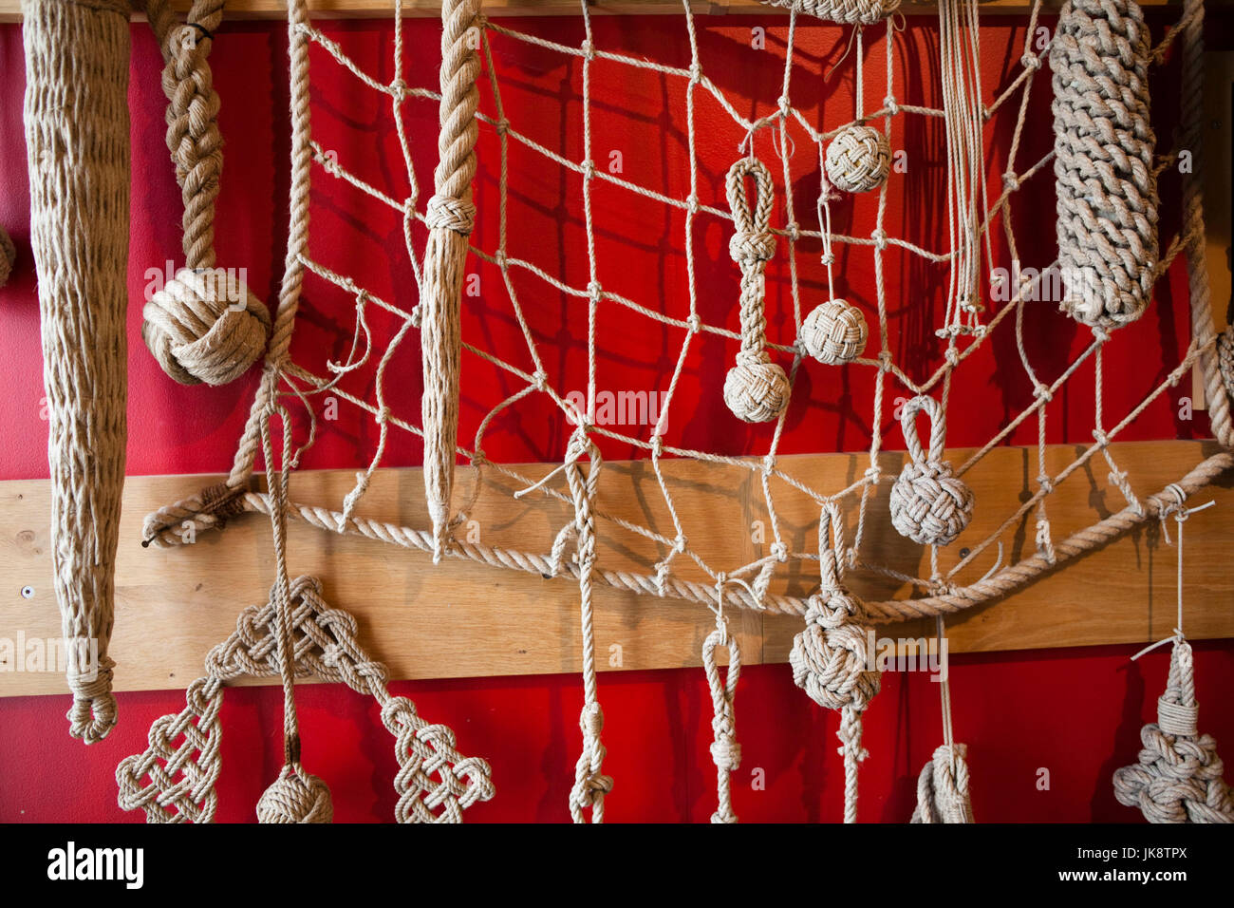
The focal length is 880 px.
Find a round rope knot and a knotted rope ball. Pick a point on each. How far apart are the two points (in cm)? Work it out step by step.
Round rope knot: at (928, 484), depth ≈ 71.4 cm
Knotted rope ball: at (752, 255), depth ≈ 73.1 cm
Difference across the image ≈ 23.5 cm
Depth difference = 73.1 - 71.4 = 1.7 cm
Distance = sqrt(difference across the image^2 + depth difference^2) = sqrt(23.5^2 + 1.7^2) = 23.6 cm
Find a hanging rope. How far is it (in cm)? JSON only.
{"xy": [835, 653], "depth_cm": 71.4}
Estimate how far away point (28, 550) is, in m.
0.755
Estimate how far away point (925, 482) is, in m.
0.715
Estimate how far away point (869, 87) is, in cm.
79.3
